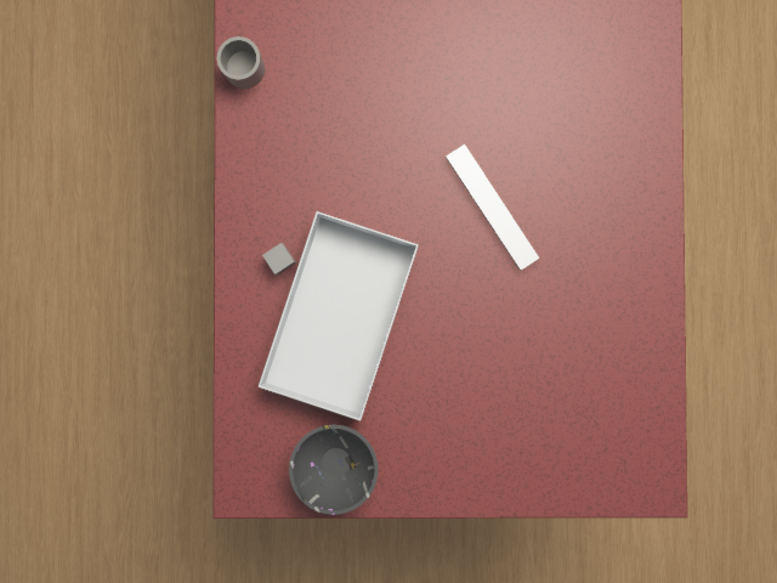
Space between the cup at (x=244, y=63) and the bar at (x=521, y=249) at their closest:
10.4 in
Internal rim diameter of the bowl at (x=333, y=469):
4.0 in
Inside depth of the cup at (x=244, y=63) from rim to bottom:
1.6 in
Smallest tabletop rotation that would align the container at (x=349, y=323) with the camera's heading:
20 deg
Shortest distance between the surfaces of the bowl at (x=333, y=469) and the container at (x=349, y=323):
0.5 in
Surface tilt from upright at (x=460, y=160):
89 deg
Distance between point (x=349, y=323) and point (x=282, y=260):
4.7 in
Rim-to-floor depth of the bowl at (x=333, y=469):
1.9 in
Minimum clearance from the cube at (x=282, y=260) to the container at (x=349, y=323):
0.4 in
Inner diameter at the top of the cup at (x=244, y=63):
1.8 in
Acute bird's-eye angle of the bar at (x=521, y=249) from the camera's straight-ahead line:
31 deg
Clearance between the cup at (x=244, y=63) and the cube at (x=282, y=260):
8.3 in
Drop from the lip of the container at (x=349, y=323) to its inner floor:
1.8 in
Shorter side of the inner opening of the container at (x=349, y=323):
5.1 in
